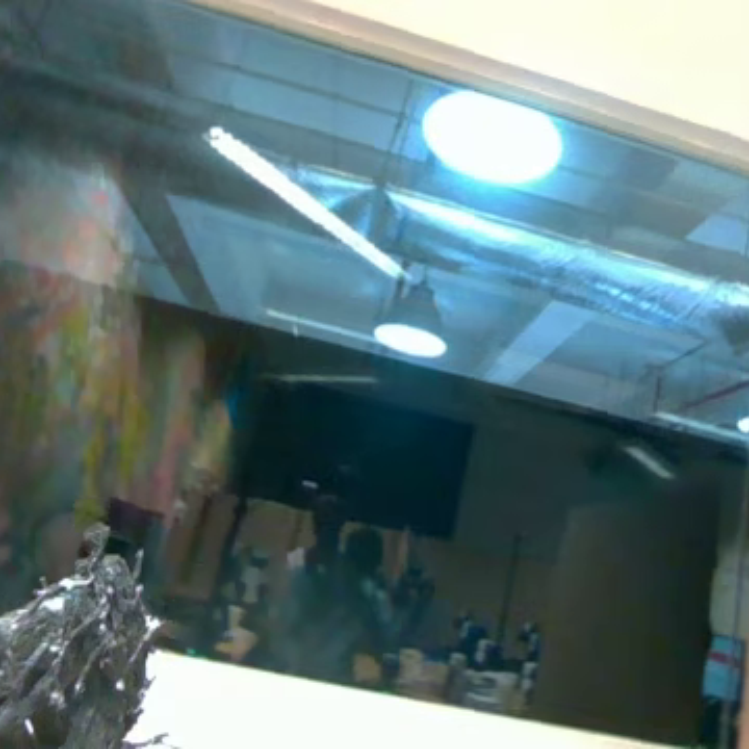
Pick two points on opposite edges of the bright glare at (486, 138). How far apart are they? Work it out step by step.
Actual size ≈ 24.1 cm
Edges: (423, 120), (558, 160)
Apparent size = √((558 − 423)² + (160 − 120)²) = 141 px
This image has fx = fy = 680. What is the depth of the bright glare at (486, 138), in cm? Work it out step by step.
Depth = focal length × actual size ÷ apparent size = 680 × 24.1 ÷ 141 = 116.2 cm
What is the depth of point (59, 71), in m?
1.254
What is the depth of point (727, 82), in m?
0.913
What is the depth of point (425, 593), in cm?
96.6
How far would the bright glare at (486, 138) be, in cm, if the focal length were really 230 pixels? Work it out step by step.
Depth = focal length × actual size ÷ apparent size = 230 × 24.1 ÷ 141 = 39.3 cm
